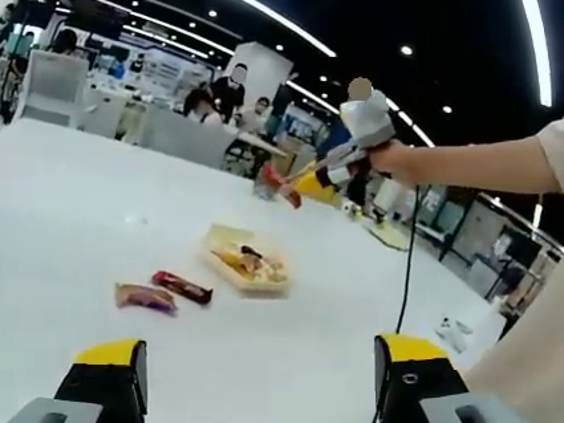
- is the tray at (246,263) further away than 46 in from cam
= No.
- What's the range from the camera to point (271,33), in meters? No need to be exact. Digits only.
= 4.79
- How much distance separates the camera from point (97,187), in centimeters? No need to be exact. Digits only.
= 54
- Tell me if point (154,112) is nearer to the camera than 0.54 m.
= No.
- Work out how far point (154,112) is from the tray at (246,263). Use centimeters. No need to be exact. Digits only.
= 92
